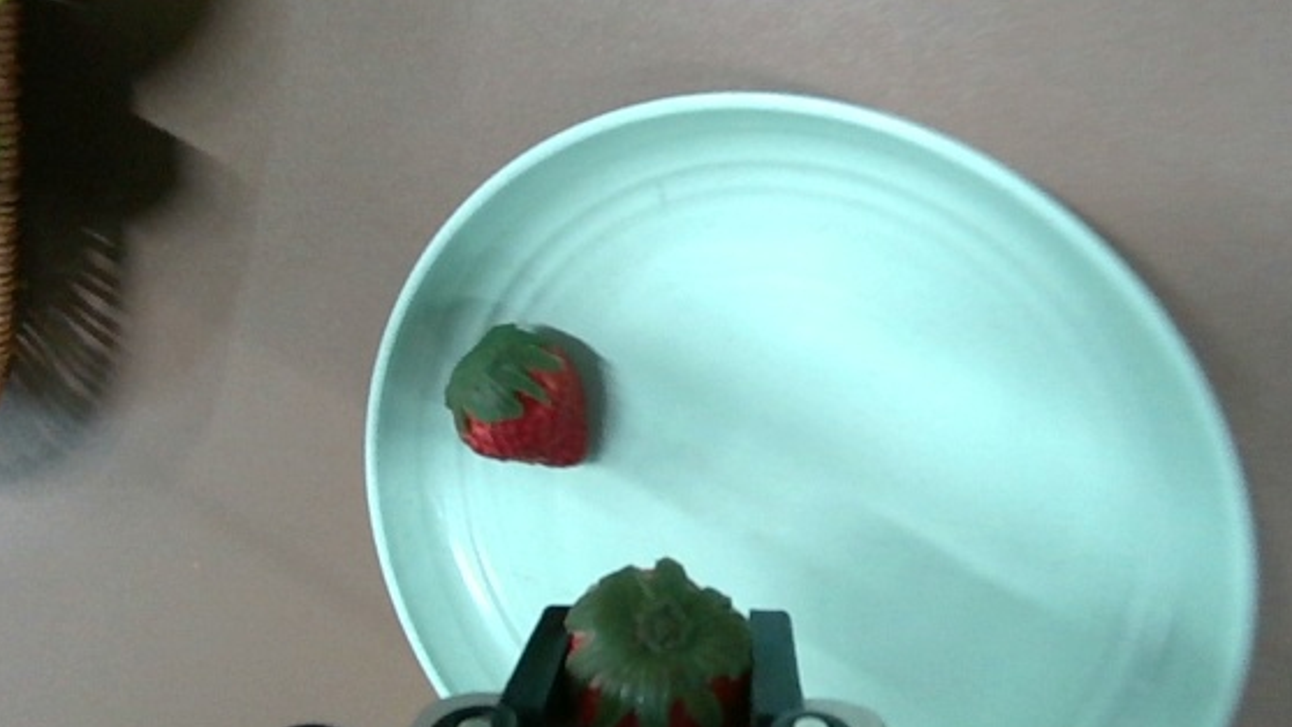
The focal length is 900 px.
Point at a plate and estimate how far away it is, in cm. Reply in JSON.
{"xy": [945, 390], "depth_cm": 19.3}
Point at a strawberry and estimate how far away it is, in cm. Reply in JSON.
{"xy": [658, 667], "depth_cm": 13.6}
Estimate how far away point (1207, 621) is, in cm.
17.1
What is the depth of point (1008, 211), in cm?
16.7
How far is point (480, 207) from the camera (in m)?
0.199
